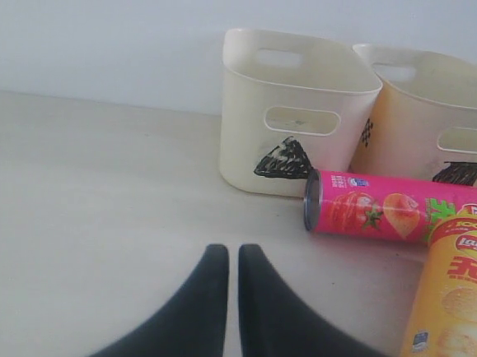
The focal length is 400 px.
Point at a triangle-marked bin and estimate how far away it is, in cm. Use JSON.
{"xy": [300, 94], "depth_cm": 40.4}
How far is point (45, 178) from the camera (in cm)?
46.9
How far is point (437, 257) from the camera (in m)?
0.344
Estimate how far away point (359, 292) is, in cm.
36.7
